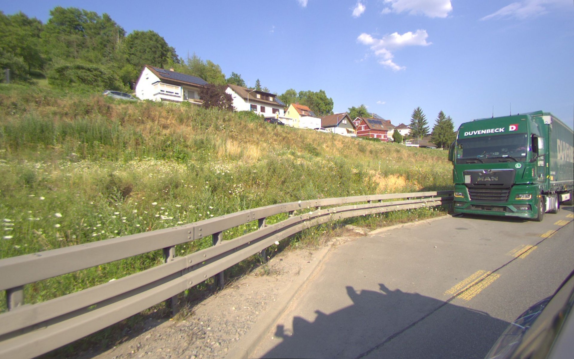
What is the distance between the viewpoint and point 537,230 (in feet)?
27.2

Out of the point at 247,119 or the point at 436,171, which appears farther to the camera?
the point at 247,119

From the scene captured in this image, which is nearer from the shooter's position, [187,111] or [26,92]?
[26,92]

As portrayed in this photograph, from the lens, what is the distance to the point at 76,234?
5691mm

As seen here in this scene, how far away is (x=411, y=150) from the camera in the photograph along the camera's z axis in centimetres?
7017

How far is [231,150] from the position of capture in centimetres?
2326

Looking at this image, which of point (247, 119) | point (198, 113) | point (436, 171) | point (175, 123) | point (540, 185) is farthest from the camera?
point (247, 119)

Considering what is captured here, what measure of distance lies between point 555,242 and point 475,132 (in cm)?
531

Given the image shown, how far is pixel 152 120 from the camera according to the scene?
23216 millimetres

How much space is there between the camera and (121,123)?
20.8 metres

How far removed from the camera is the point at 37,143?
1496cm

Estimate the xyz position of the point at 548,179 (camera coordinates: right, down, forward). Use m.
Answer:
(9.84, 0.11, 11.02)

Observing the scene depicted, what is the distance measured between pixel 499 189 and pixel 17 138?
2114 centimetres

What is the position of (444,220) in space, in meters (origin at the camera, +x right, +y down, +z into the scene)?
(5.64, 1.48, 10.35)

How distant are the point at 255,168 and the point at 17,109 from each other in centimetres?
1534

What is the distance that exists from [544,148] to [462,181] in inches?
100

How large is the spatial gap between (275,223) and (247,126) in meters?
23.4

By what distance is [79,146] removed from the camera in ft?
53.0

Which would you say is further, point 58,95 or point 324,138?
point 324,138

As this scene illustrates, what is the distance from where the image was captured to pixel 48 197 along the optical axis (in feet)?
19.9

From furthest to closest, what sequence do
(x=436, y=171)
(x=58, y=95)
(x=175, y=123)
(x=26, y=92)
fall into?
1. (x=175, y=123)
2. (x=436, y=171)
3. (x=58, y=95)
4. (x=26, y=92)

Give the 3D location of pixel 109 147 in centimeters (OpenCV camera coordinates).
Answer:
(-1012, -164, 1735)

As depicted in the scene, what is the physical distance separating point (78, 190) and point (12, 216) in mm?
1550
